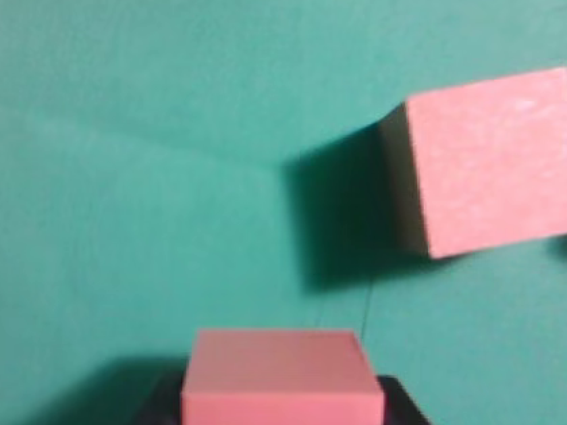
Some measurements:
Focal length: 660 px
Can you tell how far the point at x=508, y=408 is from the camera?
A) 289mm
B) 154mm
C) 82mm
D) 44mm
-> B
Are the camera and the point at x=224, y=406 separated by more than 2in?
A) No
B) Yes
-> B
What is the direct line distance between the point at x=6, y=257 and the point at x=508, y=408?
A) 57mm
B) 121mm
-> B
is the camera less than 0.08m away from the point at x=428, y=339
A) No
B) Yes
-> A
